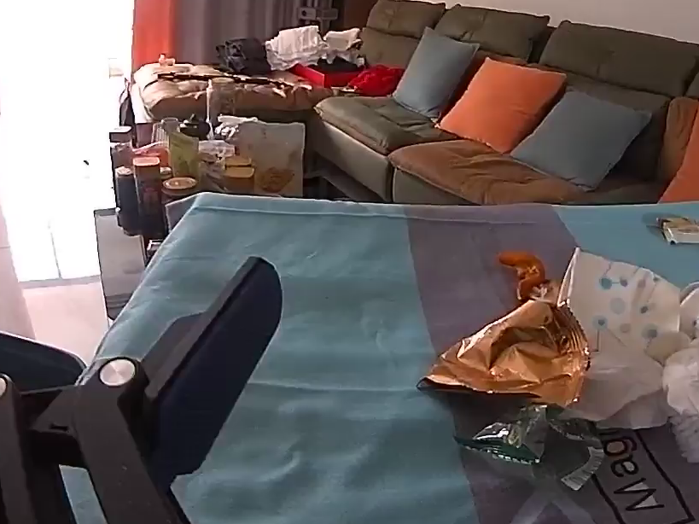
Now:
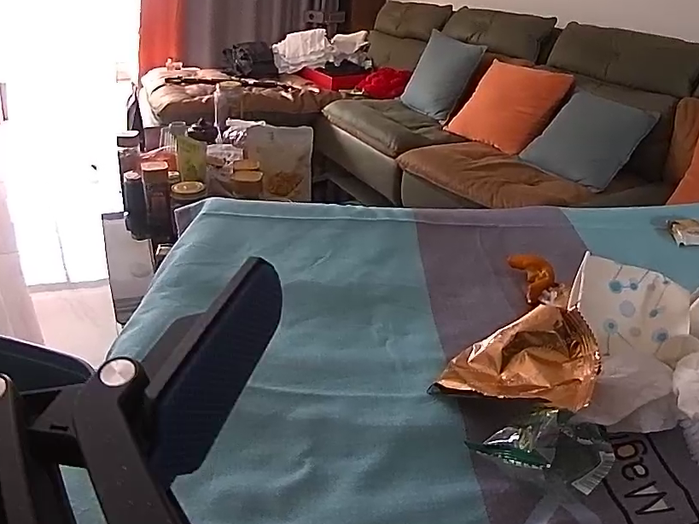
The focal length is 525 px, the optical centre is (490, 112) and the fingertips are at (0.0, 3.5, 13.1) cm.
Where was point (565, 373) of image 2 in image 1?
[554, 369]
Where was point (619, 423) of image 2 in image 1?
[608, 419]
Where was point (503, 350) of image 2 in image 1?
[492, 345]
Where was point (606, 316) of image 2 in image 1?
[596, 312]
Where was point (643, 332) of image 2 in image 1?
[633, 328]
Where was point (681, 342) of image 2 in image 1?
[671, 339]
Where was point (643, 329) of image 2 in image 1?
[633, 326]
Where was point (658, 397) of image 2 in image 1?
[647, 393]
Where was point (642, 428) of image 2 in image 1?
[631, 425]
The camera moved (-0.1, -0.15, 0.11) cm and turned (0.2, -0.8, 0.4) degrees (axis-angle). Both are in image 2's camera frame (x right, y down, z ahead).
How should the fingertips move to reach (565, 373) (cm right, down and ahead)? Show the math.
Same point in image 1: (554, 369)
Lens distortion: too large to triangulate
Estimated depth ≈ 25.8 cm
Right of the camera ≈ 4.0 cm
Down from the camera ≈ 14.2 cm
From the fingertips = (right, down, depth) - fingertips = (4.0, 14.2, 25.8) - (0.0, 3.5, 13.1) = (4.0, 10.7, 12.7) cm
Would the fingertips close on that exact spot? no
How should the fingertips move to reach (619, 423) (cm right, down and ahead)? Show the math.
Same point in image 1: (608, 419)
Lens distortion: too large to triangulate
Estimated depth ≈ 24.5 cm
Right of the camera ≈ 7.0 cm
Down from the camera ≈ 17.1 cm
From the fingertips = (right, down, depth) - fingertips = (7.0, 17.1, 24.5) - (0.0, 3.5, 13.1) = (7.0, 13.6, 11.4) cm
Would the fingertips close on that exact spot? no
